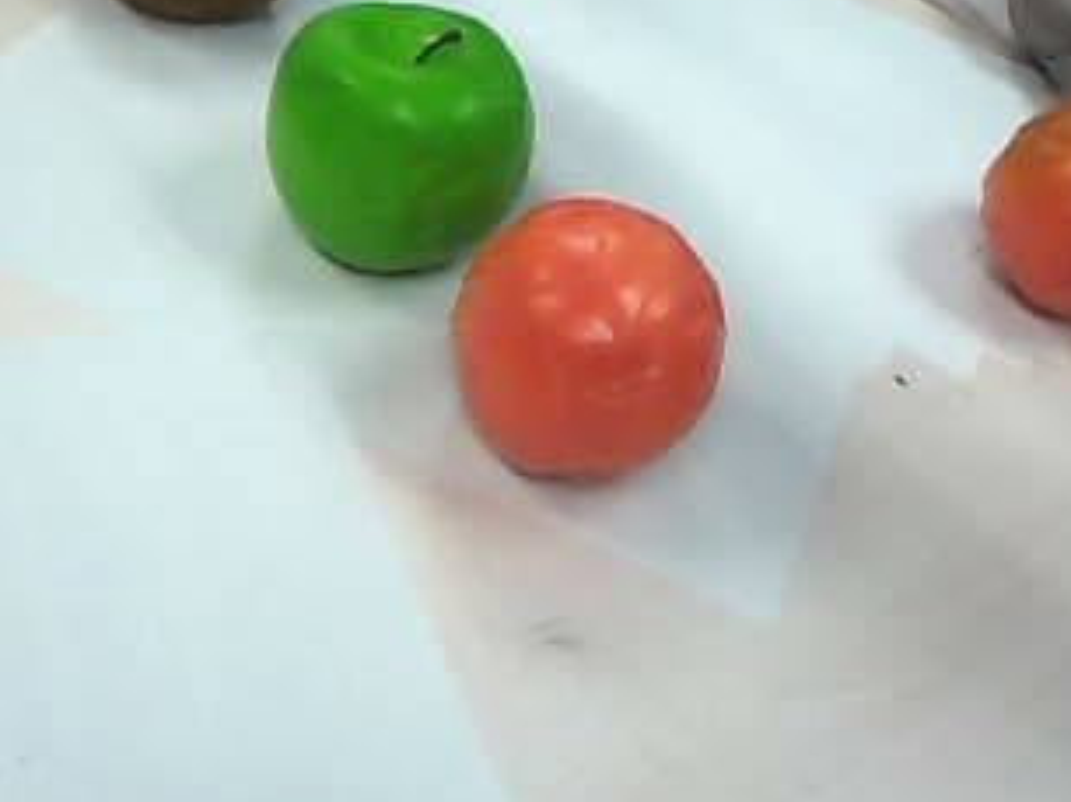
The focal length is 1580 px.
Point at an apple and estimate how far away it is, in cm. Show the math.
Position in the image: (397, 103)
Endpoints: (400, 5), (400, 271)
Size in pixels = 271 - 5 = 266 px
Physical size ≈ 7.9 cm
Distance from the camera = focal length × physical size / size in pixels = 1580 × 7.9 / 266 = 46.9 cm
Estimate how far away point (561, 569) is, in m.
0.423
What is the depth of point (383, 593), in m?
0.401
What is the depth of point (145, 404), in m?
0.426
